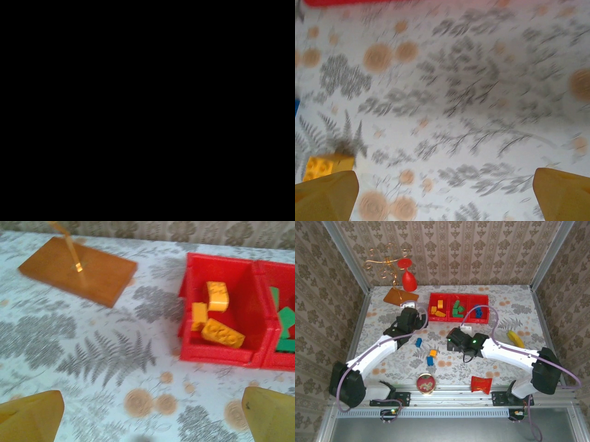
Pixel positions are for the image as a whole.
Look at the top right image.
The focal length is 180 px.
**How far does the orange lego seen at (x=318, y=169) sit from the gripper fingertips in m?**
0.18 m

